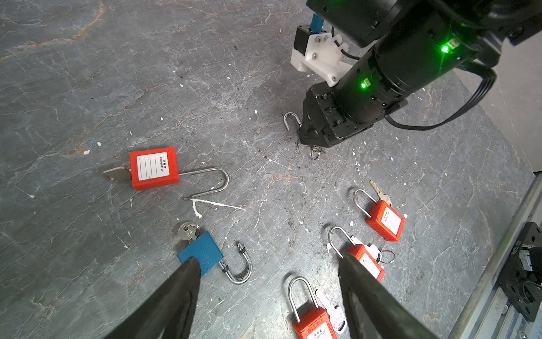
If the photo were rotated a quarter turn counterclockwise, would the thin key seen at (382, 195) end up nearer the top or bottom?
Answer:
top
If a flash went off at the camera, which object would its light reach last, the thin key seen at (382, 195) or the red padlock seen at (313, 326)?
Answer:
the thin key
